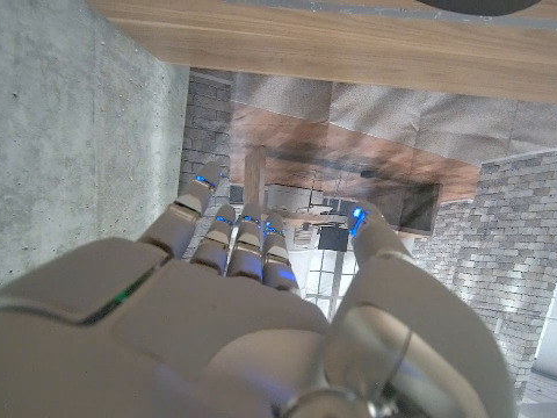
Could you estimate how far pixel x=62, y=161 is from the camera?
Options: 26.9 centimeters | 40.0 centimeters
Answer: 40.0 centimeters
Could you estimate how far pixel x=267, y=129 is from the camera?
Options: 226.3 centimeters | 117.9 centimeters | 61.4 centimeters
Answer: 61.4 centimeters
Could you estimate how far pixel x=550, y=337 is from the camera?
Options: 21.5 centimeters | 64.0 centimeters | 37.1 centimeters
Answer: 64.0 centimeters
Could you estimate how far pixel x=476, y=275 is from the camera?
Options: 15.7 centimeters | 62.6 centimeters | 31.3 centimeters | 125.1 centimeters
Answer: 62.6 centimeters
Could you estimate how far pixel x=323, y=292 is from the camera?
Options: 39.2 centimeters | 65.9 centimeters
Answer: 65.9 centimeters
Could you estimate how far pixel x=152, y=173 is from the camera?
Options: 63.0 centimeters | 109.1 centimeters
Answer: 63.0 centimeters
